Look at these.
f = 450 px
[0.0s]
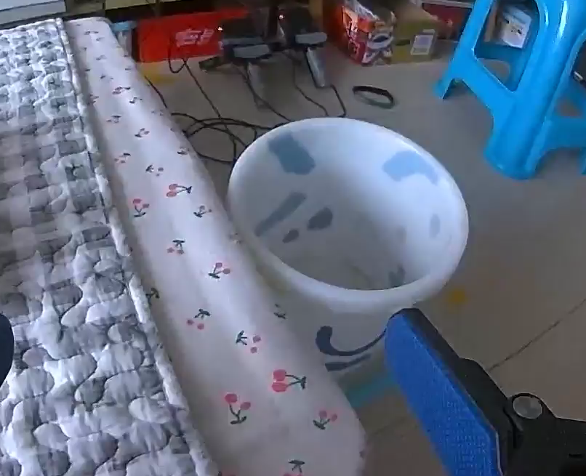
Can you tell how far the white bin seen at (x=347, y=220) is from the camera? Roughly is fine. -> 45 cm
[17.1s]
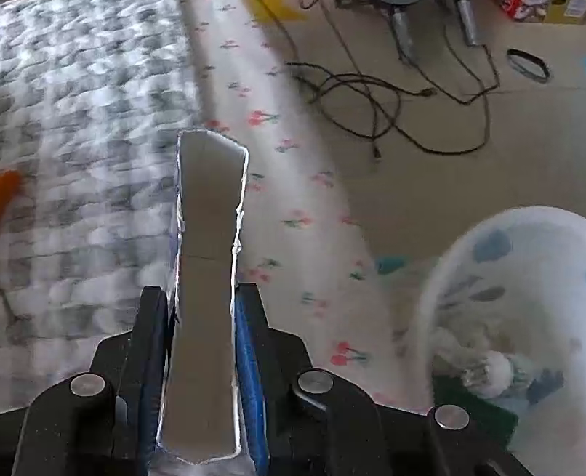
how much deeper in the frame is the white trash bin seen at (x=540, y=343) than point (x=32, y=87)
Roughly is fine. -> 8 cm
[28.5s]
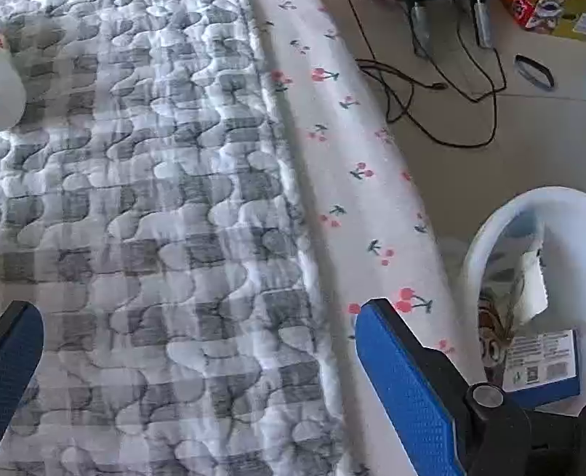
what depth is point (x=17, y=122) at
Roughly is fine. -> 21 cm
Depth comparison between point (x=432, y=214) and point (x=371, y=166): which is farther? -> Point (x=432, y=214)
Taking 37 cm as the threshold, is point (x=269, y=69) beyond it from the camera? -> No
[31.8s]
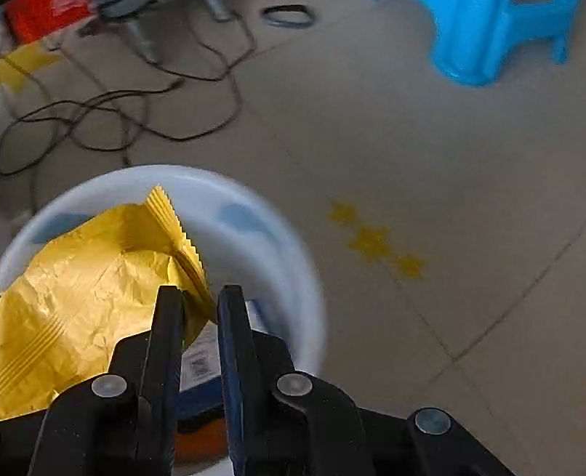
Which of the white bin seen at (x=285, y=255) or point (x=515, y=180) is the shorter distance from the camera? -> The white bin seen at (x=285, y=255)
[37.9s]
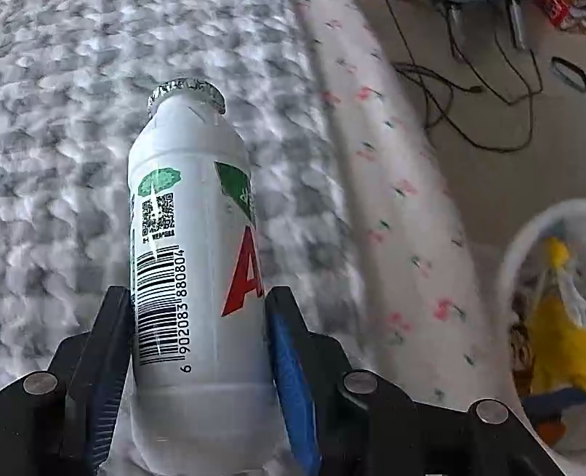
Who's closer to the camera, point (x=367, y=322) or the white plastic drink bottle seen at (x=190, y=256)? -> The white plastic drink bottle seen at (x=190, y=256)
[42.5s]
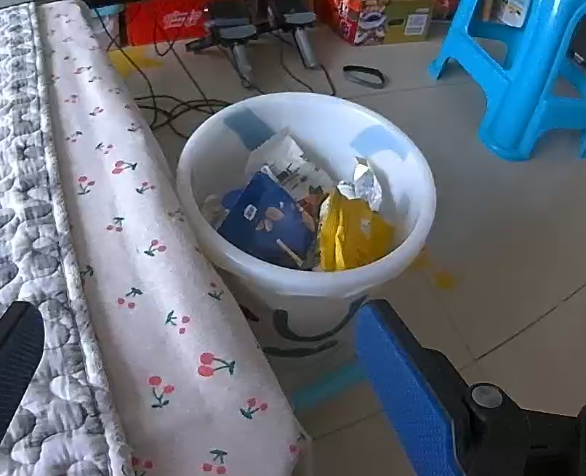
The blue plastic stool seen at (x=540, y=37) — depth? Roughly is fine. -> 73 cm
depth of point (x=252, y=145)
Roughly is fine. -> 38 cm
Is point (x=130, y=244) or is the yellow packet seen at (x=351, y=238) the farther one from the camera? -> The yellow packet seen at (x=351, y=238)
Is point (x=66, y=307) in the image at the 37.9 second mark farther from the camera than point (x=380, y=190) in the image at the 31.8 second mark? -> No
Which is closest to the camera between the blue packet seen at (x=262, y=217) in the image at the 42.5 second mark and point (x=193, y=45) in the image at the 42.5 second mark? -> The blue packet seen at (x=262, y=217) in the image at the 42.5 second mark
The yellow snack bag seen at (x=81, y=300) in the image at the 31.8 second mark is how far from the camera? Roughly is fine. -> 12 cm
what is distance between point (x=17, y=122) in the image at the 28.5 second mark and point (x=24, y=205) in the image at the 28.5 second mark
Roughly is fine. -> 5 cm
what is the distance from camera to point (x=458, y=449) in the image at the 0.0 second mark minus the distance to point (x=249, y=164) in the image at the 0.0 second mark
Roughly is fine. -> -30 cm
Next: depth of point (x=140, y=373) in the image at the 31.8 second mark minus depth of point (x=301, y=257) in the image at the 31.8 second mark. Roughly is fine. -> -15 cm
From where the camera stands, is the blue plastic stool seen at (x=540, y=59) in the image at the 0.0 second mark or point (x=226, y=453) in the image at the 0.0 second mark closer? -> Point (x=226, y=453) in the image at the 0.0 second mark
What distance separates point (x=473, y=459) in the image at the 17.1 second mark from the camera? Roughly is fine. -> 6 cm
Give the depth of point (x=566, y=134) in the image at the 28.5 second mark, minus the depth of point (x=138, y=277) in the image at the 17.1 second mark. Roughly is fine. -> 54 cm
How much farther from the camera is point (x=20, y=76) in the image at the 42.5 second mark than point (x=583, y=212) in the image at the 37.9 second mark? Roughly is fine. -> 6 cm
